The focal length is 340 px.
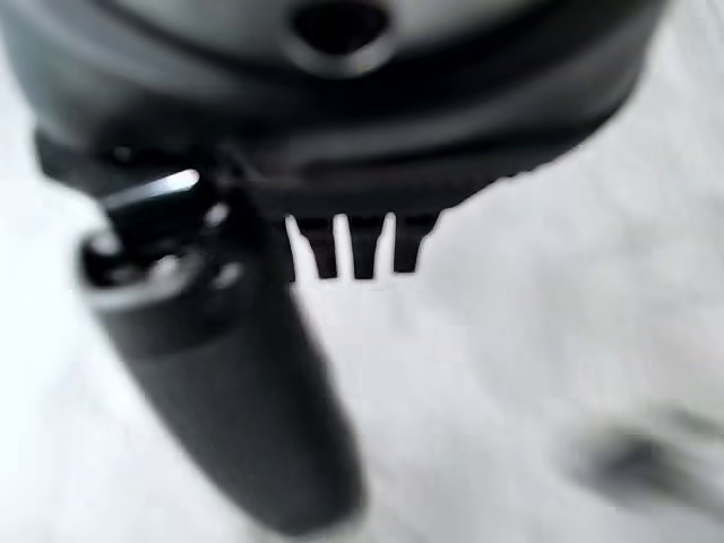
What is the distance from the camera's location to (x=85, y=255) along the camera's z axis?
62mm

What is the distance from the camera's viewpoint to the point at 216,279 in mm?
64

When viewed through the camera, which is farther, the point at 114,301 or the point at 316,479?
the point at 316,479

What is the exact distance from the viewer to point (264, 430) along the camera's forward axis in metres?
0.089

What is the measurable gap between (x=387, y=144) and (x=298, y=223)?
5.9cm

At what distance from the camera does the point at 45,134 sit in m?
0.050

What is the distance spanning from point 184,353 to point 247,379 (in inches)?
0.61

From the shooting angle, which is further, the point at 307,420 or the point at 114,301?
the point at 307,420

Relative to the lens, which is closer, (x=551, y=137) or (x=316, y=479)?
(x=551, y=137)

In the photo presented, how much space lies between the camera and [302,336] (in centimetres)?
8.6

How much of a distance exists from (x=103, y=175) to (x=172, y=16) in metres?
0.027

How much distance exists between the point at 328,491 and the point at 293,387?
39 millimetres

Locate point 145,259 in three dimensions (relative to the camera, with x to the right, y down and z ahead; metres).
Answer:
(-0.038, -0.004, 0.061)

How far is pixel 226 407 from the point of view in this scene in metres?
0.082

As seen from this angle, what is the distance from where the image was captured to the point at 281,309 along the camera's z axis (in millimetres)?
76

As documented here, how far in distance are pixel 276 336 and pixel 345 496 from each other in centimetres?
6.4

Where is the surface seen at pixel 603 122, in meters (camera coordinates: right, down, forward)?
(0.042, -0.028, 0.059)

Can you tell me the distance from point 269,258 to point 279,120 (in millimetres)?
30

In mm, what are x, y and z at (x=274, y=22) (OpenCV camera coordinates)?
(-10, -30, 40)

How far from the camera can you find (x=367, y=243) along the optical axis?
0.126 metres

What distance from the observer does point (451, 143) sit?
0.176 feet
